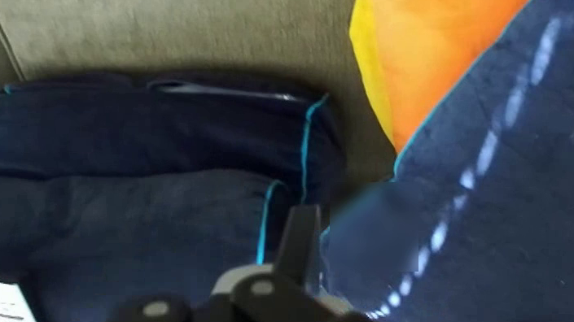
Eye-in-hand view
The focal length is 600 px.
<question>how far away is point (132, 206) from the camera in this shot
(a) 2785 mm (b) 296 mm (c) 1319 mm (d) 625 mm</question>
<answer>(d) 625 mm</answer>
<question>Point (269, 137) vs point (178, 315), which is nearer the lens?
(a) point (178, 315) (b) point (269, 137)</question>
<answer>(a) point (178, 315)</answer>
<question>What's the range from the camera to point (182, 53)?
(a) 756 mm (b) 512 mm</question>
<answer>(a) 756 mm</answer>
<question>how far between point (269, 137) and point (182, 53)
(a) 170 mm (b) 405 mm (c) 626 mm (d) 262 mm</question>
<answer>(a) 170 mm</answer>
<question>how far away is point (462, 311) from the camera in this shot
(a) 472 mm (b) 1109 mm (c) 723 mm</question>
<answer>(a) 472 mm</answer>
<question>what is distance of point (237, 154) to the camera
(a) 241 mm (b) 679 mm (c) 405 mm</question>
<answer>(b) 679 mm</answer>
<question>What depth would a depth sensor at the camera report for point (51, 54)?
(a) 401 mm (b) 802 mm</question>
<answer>(b) 802 mm</answer>
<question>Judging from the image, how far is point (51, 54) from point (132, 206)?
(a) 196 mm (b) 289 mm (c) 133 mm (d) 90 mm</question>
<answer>(b) 289 mm</answer>
